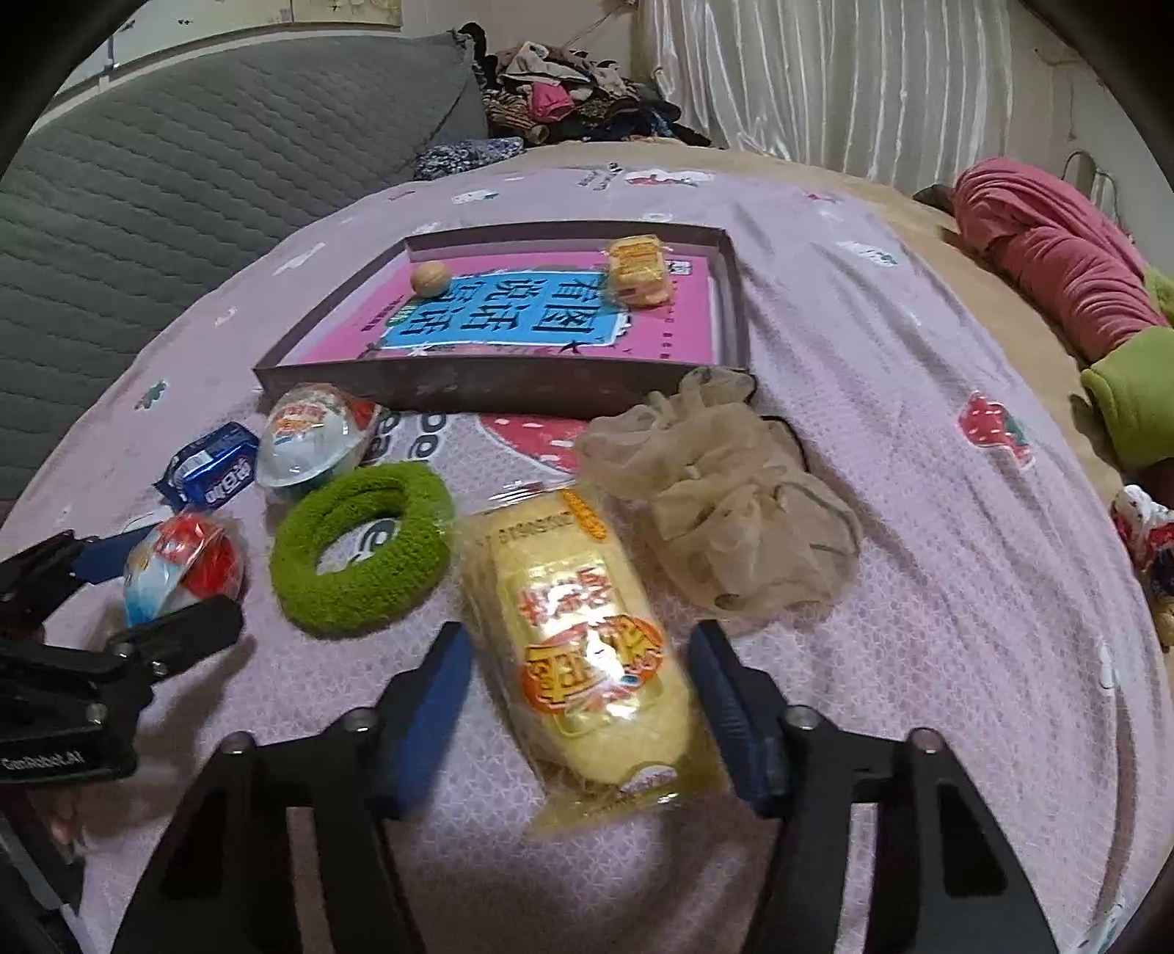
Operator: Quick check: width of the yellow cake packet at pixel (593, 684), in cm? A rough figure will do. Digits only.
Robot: 4
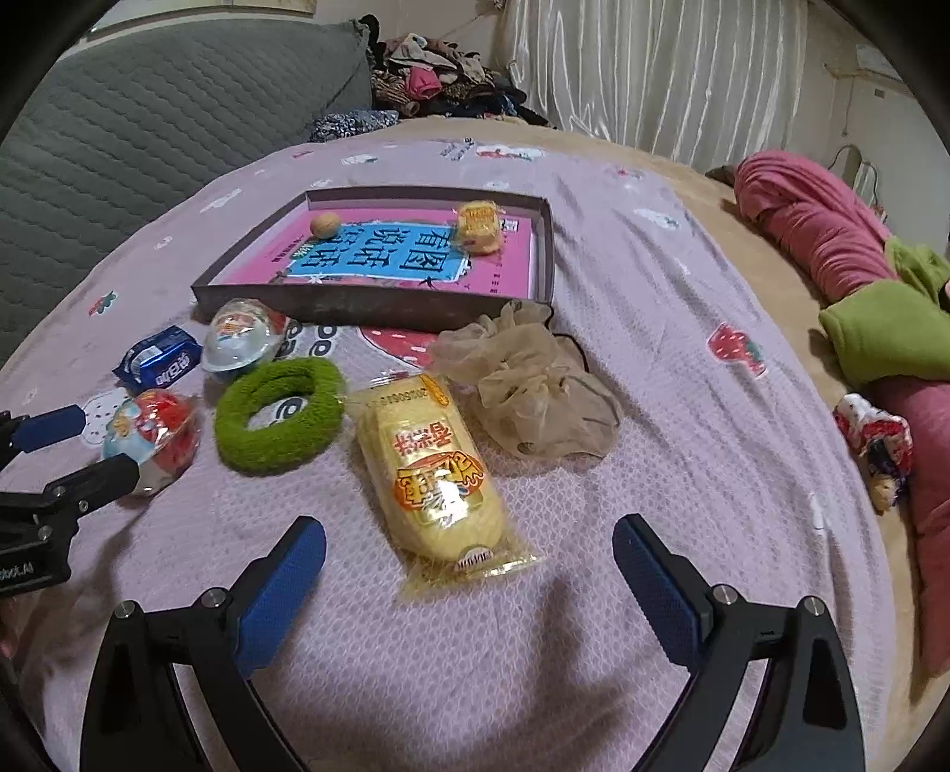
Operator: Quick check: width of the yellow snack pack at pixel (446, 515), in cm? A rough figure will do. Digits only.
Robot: 4
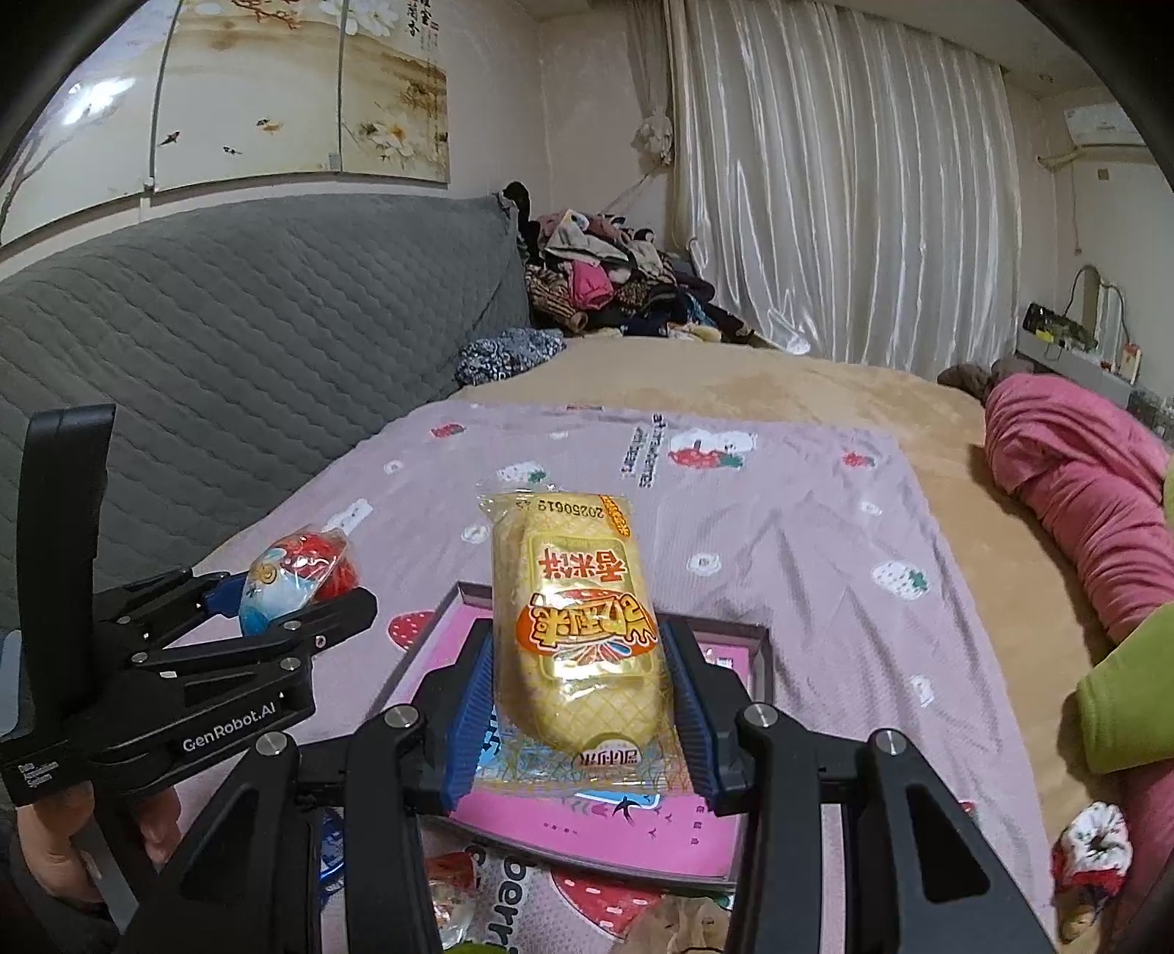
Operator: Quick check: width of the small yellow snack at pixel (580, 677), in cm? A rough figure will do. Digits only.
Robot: 4
